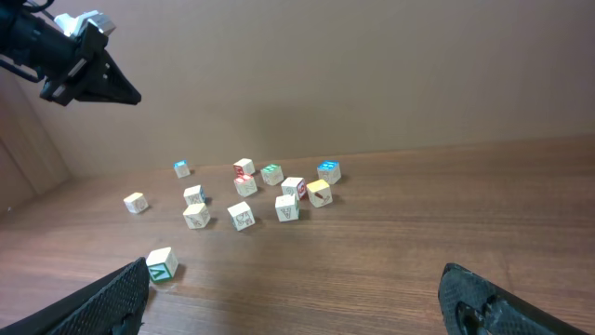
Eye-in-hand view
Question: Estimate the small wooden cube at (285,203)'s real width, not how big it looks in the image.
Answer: 35 millimeters.

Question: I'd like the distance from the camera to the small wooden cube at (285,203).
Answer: 451 millimeters.

